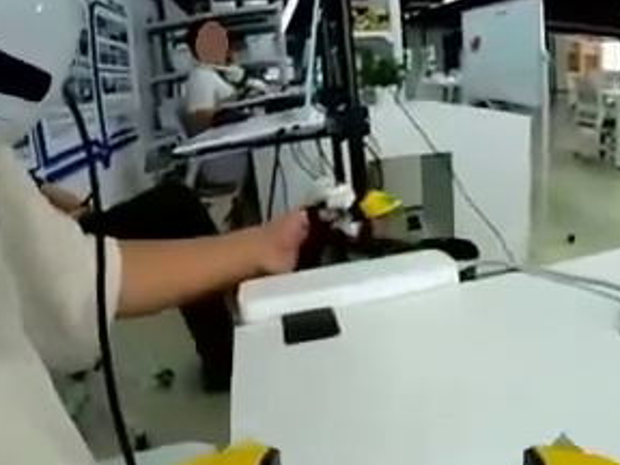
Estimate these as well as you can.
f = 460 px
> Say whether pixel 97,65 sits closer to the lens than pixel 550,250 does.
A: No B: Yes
A
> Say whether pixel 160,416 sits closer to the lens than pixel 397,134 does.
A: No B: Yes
B
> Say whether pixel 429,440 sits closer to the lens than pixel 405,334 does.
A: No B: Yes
B
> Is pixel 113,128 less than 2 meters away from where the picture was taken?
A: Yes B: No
B
